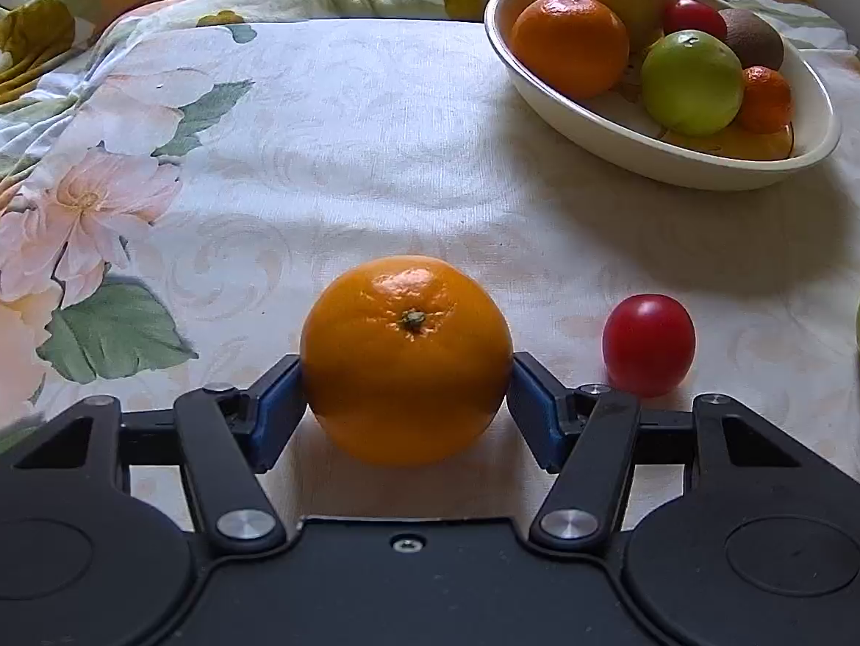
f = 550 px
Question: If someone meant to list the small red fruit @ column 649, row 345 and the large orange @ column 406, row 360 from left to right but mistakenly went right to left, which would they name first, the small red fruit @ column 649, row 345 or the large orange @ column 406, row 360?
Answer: The small red fruit.

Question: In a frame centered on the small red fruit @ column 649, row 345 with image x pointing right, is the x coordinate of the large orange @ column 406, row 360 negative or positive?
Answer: Negative.

